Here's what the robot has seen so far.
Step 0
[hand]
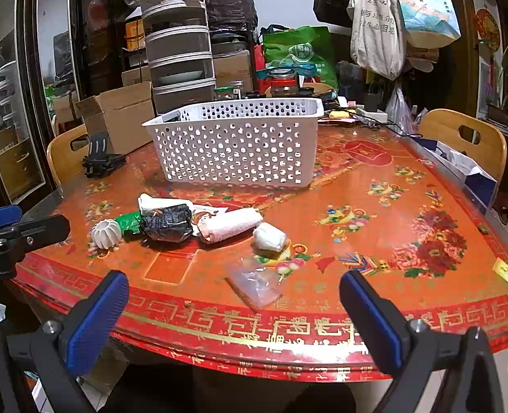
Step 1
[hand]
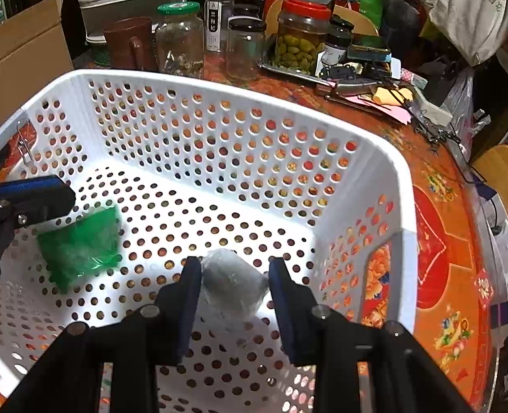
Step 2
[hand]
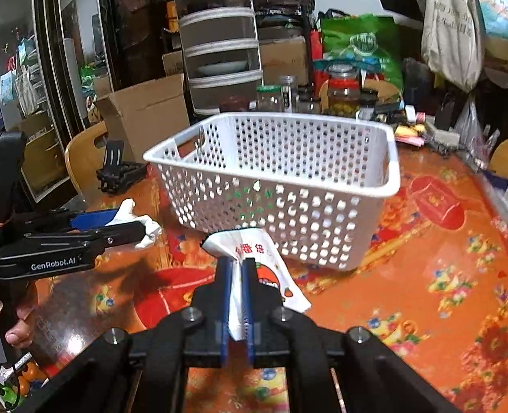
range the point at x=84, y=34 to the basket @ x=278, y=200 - 2738 mm
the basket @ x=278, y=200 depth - 239 mm
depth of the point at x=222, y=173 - 243 mm
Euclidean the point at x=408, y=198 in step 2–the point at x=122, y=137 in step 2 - 631 mm
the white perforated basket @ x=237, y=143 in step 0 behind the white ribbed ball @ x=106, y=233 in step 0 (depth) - 80 mm
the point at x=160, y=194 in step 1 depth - 241 mm
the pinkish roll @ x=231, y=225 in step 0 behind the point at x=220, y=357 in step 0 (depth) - 115 mm
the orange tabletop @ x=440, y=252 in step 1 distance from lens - 254 mm
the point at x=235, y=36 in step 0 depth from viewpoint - 1020 mm
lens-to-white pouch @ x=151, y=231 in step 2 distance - 202 mm
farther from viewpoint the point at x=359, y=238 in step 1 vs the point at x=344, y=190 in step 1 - the point at x=344, y=190 in step 1
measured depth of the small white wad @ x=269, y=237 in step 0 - 273 mm
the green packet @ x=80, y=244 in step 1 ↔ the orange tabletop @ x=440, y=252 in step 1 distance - 404 mm
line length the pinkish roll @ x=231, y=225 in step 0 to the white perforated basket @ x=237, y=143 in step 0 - 135 mm
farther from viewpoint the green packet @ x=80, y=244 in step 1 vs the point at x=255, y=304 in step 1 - the green packet @ x=80, y=244 in step 1
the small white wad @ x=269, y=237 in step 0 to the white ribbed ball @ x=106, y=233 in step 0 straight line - 209 mm
